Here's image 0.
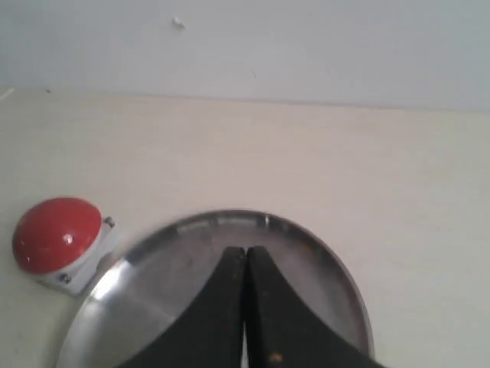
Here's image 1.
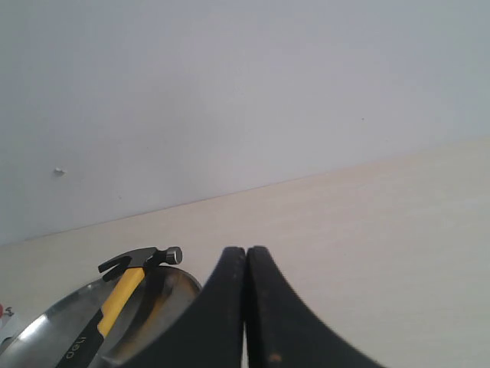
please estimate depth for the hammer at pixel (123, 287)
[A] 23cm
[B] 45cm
[B] 45cm
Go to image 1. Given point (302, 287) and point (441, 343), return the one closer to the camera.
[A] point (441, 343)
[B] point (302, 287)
[A] point (441, 343)
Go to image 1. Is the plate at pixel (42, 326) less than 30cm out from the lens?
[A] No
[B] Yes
[A] No
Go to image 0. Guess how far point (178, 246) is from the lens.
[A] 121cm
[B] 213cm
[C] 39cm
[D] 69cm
[C] 39cm
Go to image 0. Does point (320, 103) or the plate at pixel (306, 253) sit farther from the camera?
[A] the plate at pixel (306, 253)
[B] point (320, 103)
[B] point (320, 103)
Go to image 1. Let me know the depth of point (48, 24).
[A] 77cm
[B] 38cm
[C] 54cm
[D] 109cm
[C] 54cm
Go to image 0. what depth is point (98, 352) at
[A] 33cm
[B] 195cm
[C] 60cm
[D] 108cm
[A] 33cm
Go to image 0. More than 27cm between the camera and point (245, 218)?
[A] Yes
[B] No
[A] Yes
